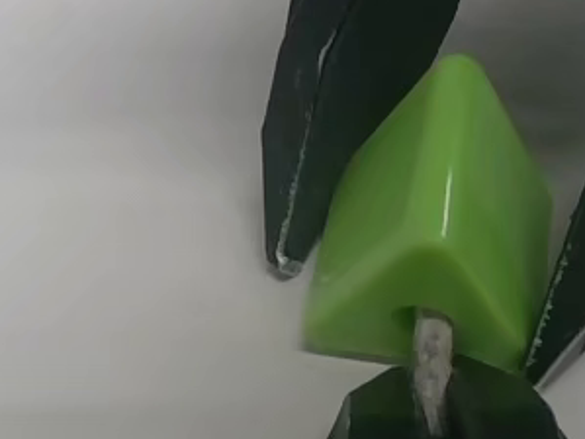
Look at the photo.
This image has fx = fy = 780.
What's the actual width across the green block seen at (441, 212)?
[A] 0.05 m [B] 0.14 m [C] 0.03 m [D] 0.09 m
C

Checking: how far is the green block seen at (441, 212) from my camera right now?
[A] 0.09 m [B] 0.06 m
A

